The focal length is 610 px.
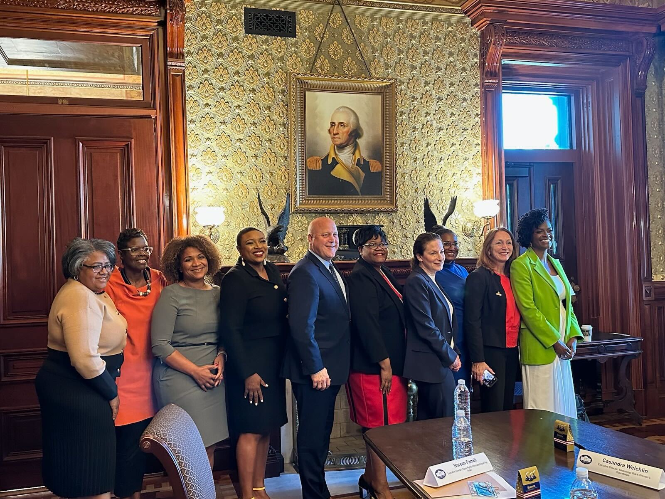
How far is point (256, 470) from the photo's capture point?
3.56m

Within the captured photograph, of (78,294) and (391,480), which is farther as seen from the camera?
(391,480)

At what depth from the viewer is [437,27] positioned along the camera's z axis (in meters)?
5.34

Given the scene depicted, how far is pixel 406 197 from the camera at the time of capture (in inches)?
205

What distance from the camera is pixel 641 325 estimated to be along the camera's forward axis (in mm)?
5781

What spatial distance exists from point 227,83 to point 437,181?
6.37 ft

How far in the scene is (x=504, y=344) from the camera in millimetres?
3973

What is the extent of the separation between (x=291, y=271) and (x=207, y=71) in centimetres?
207

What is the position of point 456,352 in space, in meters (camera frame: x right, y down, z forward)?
(0.78, 0.65, 3.84)

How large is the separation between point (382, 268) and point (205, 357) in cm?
125

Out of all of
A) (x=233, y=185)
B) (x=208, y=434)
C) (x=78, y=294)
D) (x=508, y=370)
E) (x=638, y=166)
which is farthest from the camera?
(x=638, y=166)

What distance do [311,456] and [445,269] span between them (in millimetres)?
1659

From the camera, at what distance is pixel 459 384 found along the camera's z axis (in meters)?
2.55

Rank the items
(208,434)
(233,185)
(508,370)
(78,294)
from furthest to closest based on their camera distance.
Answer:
(233,185)
(508,370)
(208,434)
(78,294)

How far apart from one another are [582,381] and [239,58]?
434 cm

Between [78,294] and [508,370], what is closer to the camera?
[78,294]

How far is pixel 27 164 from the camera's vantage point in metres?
4.35

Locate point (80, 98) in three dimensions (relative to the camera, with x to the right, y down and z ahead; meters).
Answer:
(-1.86, -1.11, 4.48)

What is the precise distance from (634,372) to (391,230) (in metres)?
2.74

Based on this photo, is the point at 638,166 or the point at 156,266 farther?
the point at 638,166

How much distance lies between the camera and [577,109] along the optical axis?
19.8 ft

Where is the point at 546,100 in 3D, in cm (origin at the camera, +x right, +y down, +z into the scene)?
(212, -147, 604)

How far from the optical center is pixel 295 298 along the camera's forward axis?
3393 mm
